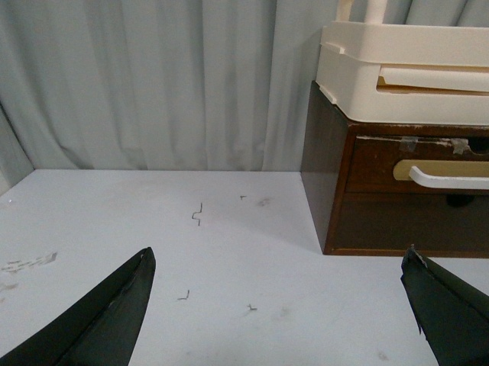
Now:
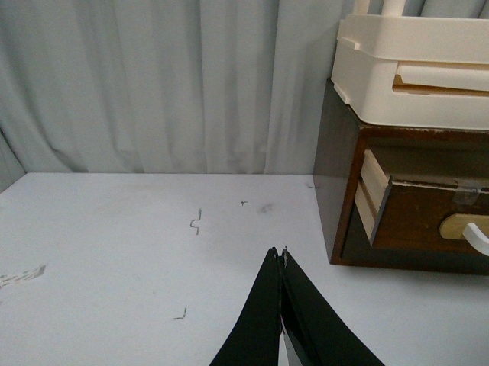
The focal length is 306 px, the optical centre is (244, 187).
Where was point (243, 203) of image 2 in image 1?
[242, 197]
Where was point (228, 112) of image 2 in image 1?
[228, 112]
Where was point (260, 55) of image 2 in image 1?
[258, 58]
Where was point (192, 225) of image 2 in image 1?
[193, 217]
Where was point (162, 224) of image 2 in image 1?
[165, 216]
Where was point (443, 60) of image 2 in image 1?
[420, 63]
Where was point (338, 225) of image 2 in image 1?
[329, 214]
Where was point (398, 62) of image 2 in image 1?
[381, 65]
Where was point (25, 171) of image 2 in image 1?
[34, 168]
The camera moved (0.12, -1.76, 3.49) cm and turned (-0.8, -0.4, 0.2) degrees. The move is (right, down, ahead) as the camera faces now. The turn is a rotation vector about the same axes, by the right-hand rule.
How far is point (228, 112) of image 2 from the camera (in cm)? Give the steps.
In image 1: (228, 112)
Lens distortion: small
Without the rotation = (228, 112) rotated by (0.8, 0.4, -0.2) degrees = (230, 108)
Parallax in y = 108 - 112 = -4 px, too small to triangulate
Depth by eye ≈ 58.4 cm
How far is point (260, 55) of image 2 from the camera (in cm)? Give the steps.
In image 1: (258, 58)
Lens distortion: small
Without the rotation = (258, 58) rotated by (0.8, 0.4, -0.2) degrees = (260, 53)
Parallax in y = 53 - 55 = -2 px, too small to triangulate
Depth by eye ≈ 52.6 cm
